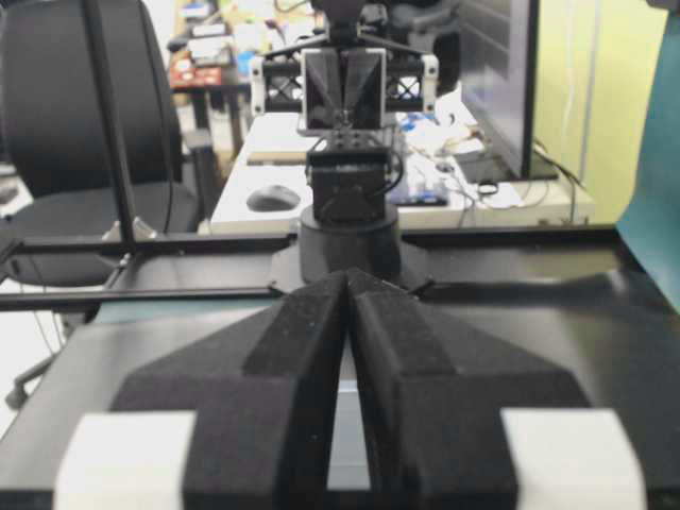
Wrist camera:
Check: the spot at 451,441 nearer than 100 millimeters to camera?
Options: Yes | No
Yes
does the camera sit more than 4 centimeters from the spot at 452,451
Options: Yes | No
Yes
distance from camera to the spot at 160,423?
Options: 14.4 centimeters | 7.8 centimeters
7.8 centimeters
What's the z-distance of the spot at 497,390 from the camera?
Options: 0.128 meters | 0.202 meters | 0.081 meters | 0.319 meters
0.081 meters
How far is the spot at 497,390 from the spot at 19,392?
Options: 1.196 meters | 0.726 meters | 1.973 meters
1.973 meters
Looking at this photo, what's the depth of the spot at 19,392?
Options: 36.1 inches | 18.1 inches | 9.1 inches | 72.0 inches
72.0 inches
